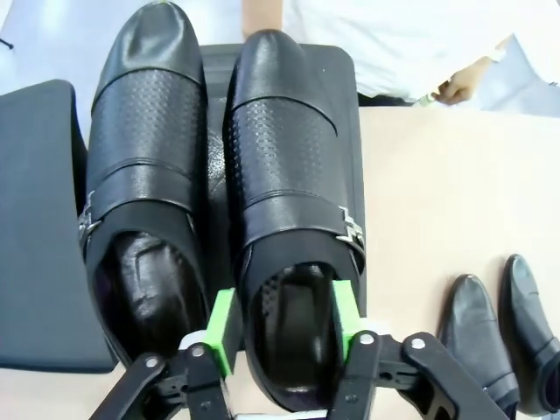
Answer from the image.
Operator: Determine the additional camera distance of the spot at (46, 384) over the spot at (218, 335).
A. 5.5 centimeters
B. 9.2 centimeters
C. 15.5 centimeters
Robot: C
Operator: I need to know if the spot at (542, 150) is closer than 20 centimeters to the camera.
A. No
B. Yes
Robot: A
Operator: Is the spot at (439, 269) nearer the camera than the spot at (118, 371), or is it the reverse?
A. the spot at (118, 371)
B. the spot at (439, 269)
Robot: A
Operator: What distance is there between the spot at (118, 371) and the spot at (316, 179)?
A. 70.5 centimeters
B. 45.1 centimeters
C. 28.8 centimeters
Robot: C
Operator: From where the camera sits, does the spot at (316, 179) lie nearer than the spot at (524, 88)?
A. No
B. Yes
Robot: B
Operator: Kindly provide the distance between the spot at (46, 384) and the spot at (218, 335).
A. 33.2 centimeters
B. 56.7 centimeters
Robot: A
